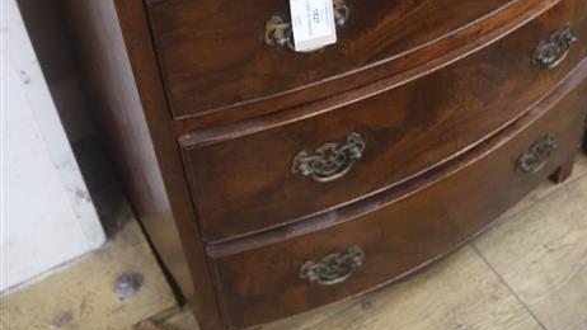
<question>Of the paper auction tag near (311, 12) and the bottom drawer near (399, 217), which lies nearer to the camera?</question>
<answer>I'd say the paper auction tag.</answer>
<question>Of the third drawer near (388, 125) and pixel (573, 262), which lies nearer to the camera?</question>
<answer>I'd say the third drawer near (388, 125).</answer>
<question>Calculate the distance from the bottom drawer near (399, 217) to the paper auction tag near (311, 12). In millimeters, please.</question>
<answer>332 mm</answer>
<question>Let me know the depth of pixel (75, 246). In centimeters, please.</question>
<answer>Around 158.5 cm.</answer>
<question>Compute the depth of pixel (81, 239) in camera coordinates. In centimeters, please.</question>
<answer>Close to 158.4 cm.</answer>
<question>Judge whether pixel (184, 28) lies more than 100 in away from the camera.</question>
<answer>no</answer>
